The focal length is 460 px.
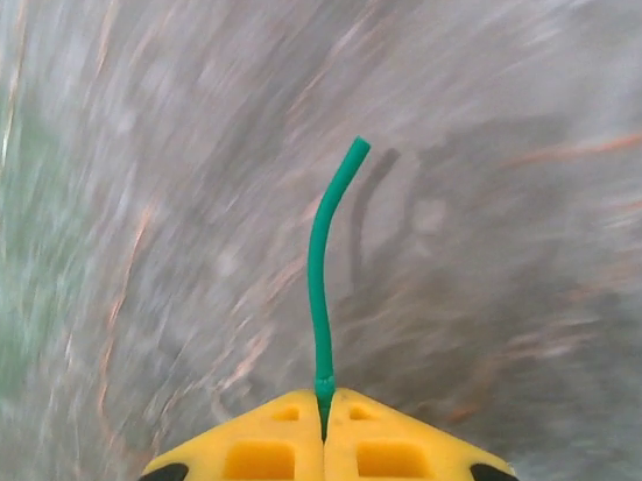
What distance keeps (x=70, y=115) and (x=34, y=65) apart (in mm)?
17

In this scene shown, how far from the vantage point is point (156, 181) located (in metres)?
0.109

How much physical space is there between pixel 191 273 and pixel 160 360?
2.6 centimetres

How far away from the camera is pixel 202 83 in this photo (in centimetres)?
10.1

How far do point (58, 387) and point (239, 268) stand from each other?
2.76 inches

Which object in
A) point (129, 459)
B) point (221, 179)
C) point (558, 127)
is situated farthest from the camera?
point (129, 459)

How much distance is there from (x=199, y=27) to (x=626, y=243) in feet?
0.313

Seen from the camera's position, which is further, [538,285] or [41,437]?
[41,437]

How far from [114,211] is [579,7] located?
0.108 meters

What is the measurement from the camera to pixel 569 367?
0.278 feet

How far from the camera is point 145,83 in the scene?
10.6 cm

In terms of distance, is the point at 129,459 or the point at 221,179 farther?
the point at 129,459

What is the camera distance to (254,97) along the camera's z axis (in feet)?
0.320

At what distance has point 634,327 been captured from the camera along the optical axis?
3.16 inches

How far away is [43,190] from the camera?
0.120 m

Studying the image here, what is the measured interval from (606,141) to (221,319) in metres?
0.087

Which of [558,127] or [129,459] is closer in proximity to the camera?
[558,127]

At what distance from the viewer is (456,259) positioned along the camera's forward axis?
0.291 ft

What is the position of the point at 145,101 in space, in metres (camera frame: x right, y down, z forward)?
(-0.041, -0.032, 0.107)

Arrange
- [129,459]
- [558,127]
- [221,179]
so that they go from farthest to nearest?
[129,459], [221,179], [558,127]

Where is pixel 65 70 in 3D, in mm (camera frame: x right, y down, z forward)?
(-63, -42, 113)

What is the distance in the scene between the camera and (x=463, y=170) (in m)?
0.086

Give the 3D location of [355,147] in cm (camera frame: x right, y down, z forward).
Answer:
(0.7, -1.8, 8.9)
